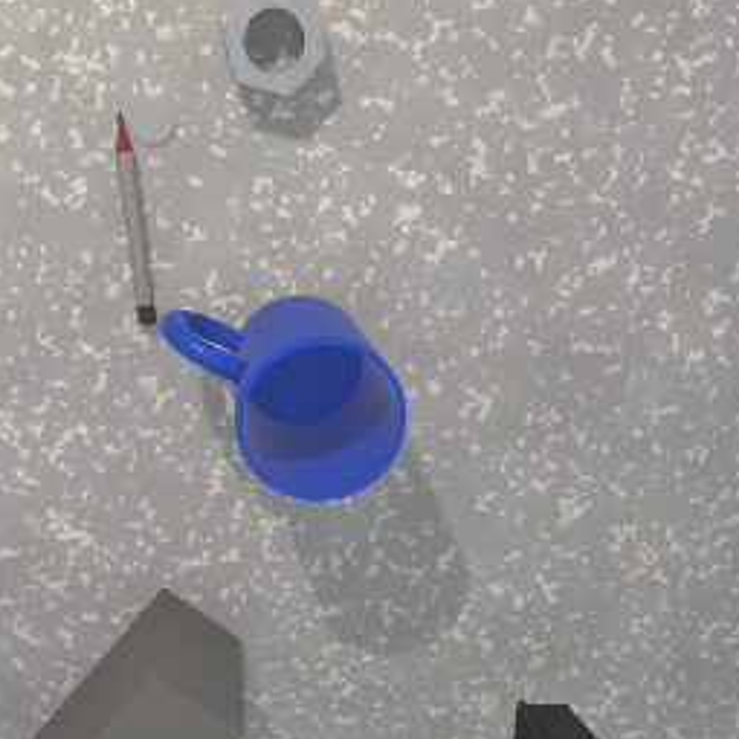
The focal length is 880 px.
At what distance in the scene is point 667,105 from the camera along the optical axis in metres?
0.418

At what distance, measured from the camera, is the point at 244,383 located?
0.322 meters

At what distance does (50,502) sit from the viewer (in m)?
0.414

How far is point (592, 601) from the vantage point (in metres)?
0.477

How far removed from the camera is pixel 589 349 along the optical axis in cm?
44.1

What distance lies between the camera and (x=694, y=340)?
1.472ft

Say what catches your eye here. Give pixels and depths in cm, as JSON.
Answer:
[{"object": "pen", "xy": [134, 227], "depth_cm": 38.2}, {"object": "nut", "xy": [273, 7], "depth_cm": 36.0}, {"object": "coin", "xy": [152, 120], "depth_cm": 37.9}, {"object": "mug", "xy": [305, 395], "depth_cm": 41.8}]

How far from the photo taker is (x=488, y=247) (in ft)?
1.378

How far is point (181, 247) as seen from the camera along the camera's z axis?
15.58 inches
